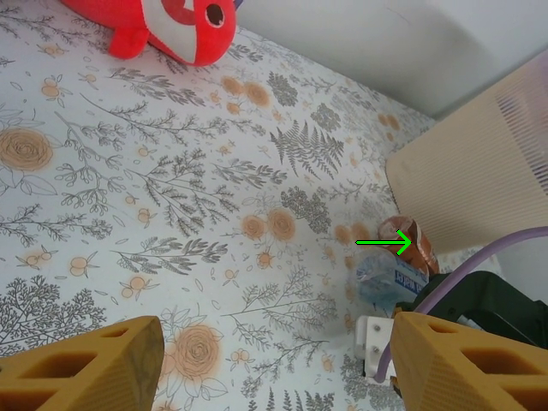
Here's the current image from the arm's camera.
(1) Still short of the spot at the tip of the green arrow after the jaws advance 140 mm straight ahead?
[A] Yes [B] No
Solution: A
